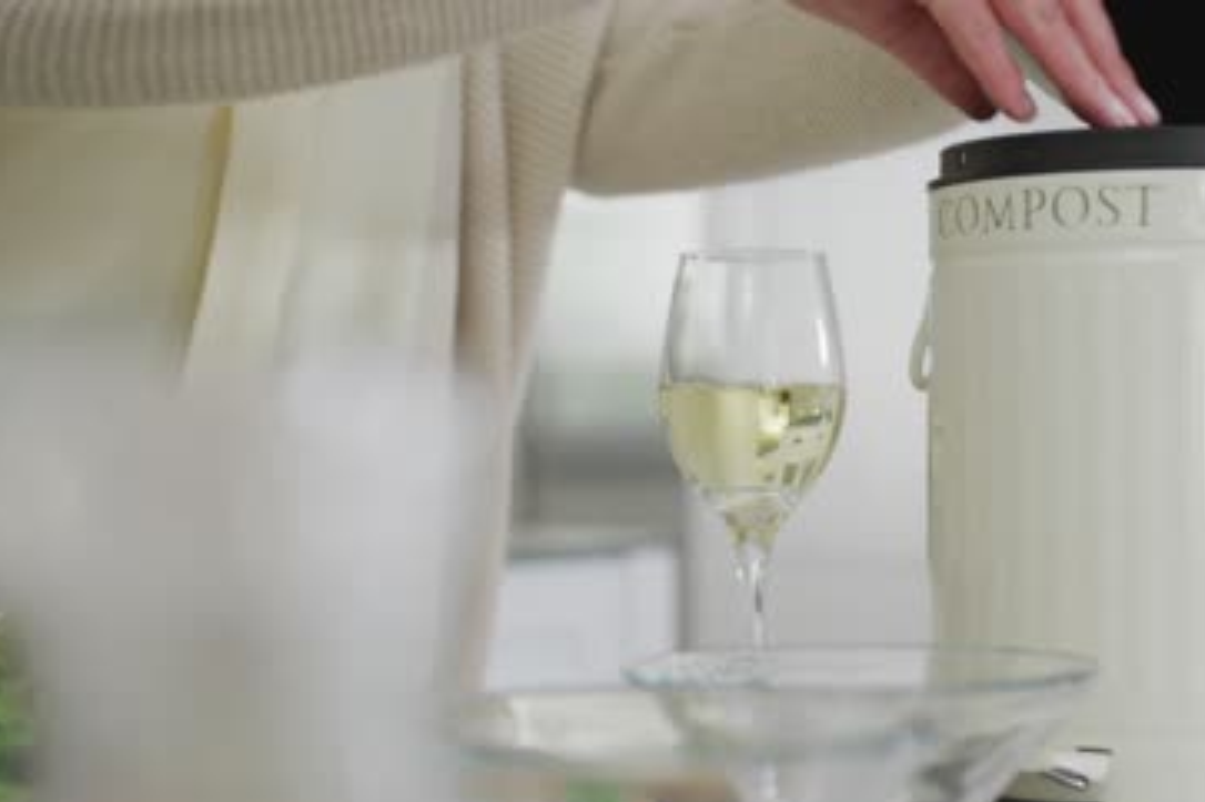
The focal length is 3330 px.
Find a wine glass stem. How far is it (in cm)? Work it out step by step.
Pixel: (753, 580)
Endpoints: (750, 534), (760, 647)
Span in the image = sqrt((760 - 750)**2 + (647 - 534)**2) = 113 px
Physical span ~ 4.7 cm
Depth = focal length * physical span / span in the image = 3330 * 4.7 / 113 = 138.5 cm
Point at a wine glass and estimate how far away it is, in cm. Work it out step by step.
Pixel: (753, 391)
Endpoints: (753, 251), (757, 643)
Span in the image = sqrt((757 - 753)**2 + (643 - 251)**2) = 392 px
Physical span ~ 16.6 cm
Depth = focal length * physical span / span in the image = 3330 * 16.6 / 392 = 141.0 cm
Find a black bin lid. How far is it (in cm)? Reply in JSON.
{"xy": [1160, 151], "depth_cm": 125.8}
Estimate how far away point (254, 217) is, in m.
1.68
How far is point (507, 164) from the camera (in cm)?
183.9
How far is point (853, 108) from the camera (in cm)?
175.8
